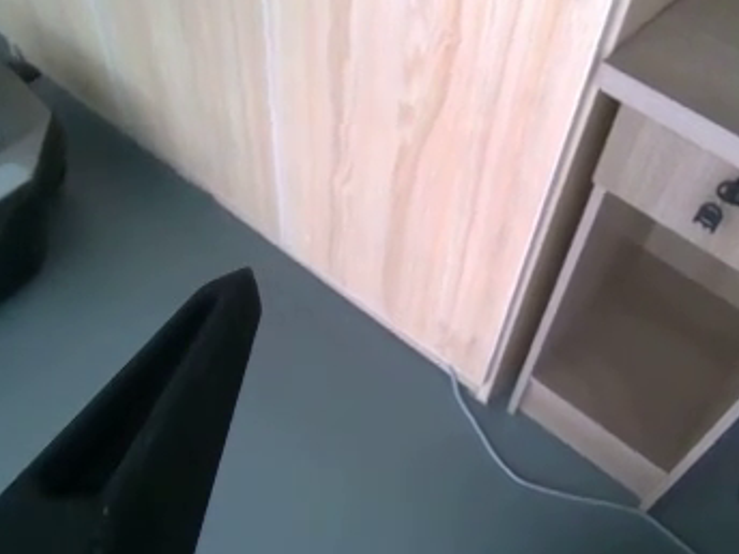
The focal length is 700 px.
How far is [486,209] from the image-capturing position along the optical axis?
87.1cm

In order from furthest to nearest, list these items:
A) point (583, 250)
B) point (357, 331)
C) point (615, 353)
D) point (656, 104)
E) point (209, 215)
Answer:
1. point (209, 215)
2. point (357, 331)
3. point (615, 353)
4. point (583, 250)
5. point (656, 104)

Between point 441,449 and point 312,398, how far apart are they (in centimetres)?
22.7

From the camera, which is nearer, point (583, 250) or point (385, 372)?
point (583, 250)

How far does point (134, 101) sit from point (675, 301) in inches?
39.99

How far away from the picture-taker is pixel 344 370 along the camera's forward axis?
1206 mm

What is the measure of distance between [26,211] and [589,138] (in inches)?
35.27

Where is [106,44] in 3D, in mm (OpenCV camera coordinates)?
(-435, -389, 1273)

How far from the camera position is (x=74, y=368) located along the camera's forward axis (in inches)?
46.58

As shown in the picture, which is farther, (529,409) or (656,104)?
(529,409)

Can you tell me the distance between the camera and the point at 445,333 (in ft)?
3.581

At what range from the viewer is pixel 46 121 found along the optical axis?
48.51 inches

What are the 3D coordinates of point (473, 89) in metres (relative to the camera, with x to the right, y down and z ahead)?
(0.116, -0.205, 0.778)

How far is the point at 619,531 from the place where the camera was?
3.404 ft

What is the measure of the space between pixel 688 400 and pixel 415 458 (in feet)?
1.456

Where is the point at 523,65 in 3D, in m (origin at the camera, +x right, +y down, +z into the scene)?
(0.158, -0.216, 0.719)

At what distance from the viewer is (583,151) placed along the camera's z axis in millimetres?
754

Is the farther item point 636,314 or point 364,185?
point 636,314

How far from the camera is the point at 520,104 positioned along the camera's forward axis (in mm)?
749

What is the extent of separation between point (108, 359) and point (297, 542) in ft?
1.424

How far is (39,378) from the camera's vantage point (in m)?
1.170

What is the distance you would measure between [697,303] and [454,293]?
0.483 metres

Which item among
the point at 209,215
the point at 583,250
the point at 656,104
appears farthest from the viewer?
the point at 209,215
